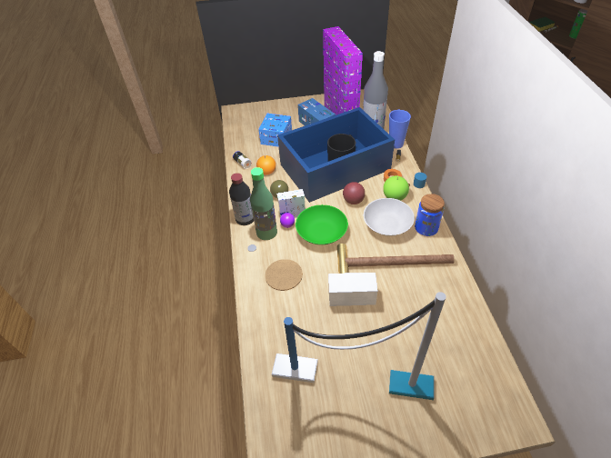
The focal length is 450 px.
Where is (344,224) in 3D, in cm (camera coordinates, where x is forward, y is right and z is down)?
(128.3, 11.0, -1.5)

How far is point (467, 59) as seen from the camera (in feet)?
5.19

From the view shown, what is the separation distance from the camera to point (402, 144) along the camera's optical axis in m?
1.52

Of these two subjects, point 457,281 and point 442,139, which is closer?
point 457,281

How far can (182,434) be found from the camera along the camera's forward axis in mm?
1662

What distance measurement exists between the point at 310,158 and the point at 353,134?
17.4cm

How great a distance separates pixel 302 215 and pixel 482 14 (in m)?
0.88

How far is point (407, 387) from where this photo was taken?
974 mm

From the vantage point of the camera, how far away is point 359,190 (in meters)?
1.32

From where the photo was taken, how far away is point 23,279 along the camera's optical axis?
7.084ft

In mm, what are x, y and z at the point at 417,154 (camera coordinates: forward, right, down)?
(2633, 659, -440)

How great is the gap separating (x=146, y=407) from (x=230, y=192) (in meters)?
0.99

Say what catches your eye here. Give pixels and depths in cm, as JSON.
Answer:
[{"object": "bowl", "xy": [388, 216], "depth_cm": 131.9}, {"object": "hammer", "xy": [387, 260], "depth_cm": 119.0}, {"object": "bottle", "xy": [262, 207], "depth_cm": 118.6}]

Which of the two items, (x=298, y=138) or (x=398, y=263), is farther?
(x=298, y=138)

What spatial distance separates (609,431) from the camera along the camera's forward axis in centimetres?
112.7

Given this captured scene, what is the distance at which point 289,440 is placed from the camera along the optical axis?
93.1 centimetres

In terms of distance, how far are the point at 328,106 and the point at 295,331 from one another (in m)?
1.00

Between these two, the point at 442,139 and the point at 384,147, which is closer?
the point at 384,147
